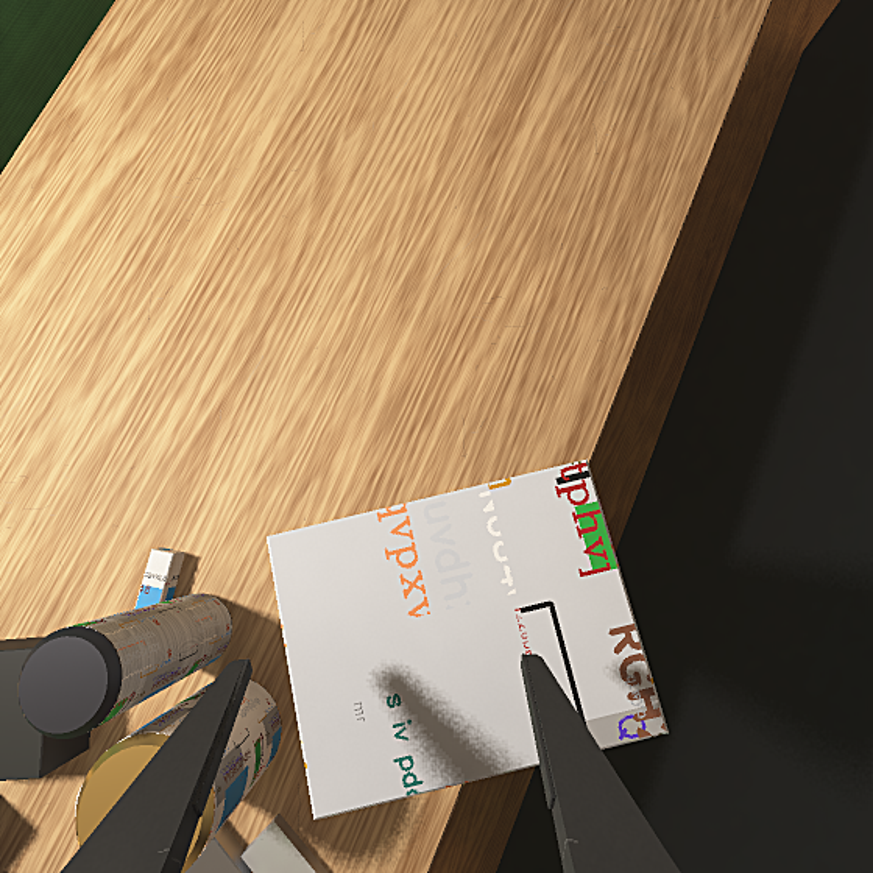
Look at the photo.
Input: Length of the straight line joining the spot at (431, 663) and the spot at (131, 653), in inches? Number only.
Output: 8.3
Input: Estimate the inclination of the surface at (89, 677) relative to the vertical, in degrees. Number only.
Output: 90
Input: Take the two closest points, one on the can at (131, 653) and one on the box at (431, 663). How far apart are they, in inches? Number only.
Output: 5.1
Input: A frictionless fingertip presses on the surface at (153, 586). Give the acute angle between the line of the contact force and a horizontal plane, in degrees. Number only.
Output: 89
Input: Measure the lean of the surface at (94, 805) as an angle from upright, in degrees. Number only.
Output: 90
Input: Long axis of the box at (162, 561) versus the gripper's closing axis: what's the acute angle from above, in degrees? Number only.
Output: 78
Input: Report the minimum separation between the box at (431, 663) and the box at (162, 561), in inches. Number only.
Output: 6.3
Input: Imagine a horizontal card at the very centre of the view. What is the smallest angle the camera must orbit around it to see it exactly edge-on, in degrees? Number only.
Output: 79
